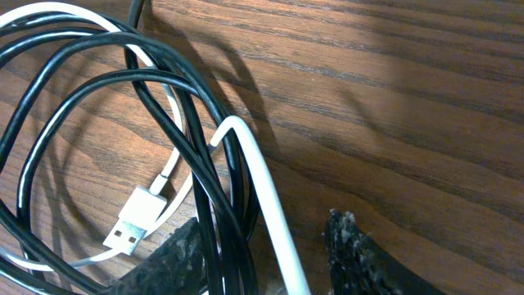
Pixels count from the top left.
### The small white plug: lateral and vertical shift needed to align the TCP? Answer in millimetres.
49 mm left and 2 mm up, roughly.

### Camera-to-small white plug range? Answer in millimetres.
The depth is 112 mm.

